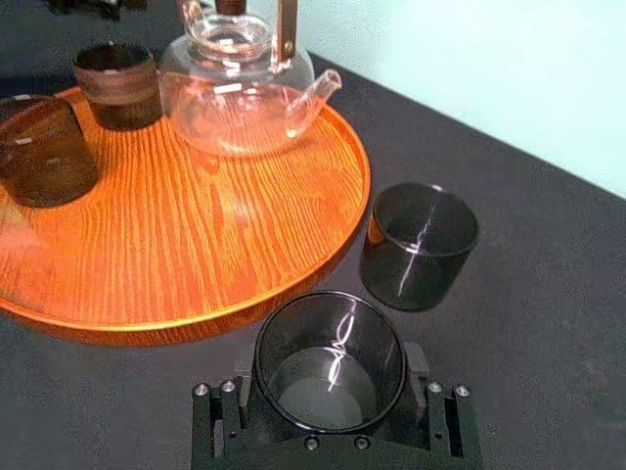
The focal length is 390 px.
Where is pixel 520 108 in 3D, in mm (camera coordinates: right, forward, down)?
(209, 387, -135)

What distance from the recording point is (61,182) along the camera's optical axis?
0.947 feet

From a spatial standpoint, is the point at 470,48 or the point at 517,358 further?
the point at 470,48

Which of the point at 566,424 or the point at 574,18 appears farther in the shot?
the point at 574,18

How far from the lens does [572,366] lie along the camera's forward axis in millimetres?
236

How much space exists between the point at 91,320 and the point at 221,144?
0.18m

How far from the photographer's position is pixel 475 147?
397 mm

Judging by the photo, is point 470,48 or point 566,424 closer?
point 566,424

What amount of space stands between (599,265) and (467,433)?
0.23m

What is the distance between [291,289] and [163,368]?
8.7 centimetres

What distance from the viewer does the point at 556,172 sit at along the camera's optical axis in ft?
1.23

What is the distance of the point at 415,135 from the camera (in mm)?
406

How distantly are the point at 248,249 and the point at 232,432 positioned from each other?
0.16m

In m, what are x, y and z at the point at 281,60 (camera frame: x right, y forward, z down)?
(-0.027, 0.301, -0.142)

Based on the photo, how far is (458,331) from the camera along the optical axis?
0.817ft

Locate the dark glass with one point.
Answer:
(330, 361)

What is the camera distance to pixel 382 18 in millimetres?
446

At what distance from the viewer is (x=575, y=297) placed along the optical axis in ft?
0.90
